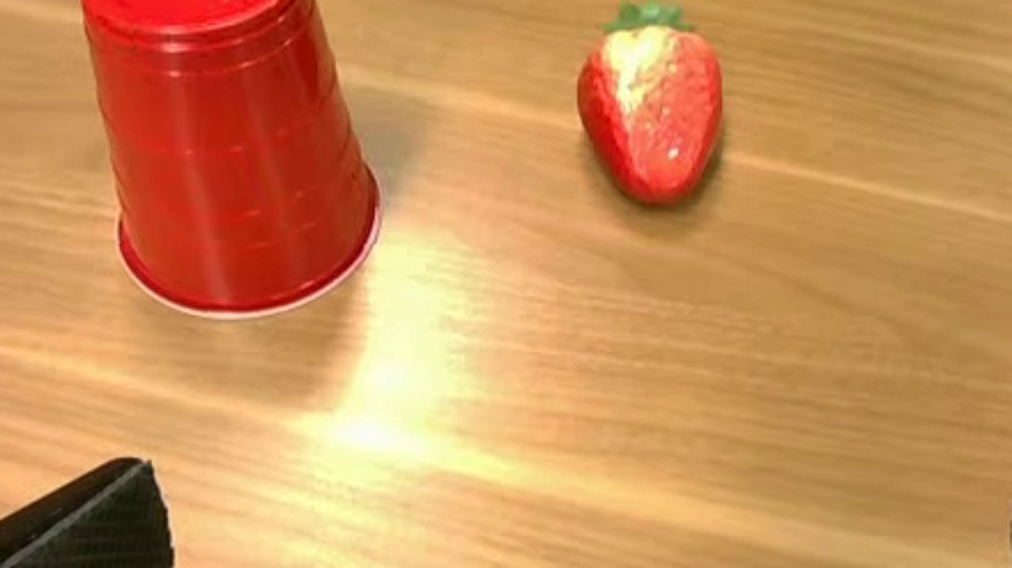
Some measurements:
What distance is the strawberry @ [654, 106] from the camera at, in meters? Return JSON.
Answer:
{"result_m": 0.35}
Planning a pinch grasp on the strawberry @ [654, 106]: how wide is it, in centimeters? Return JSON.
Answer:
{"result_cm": 6}
